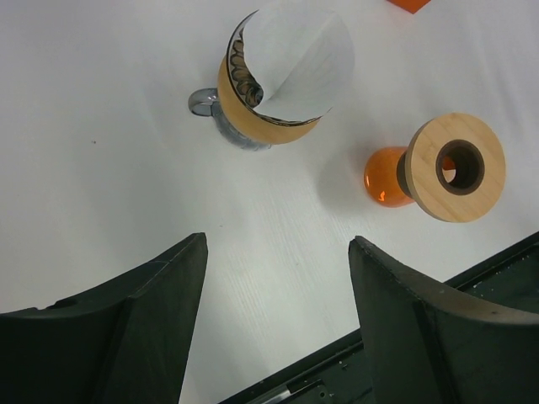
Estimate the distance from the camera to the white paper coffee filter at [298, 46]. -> 12.4in
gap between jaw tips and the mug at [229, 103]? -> 8.0in
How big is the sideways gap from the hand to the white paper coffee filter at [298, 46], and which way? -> 0.8in right
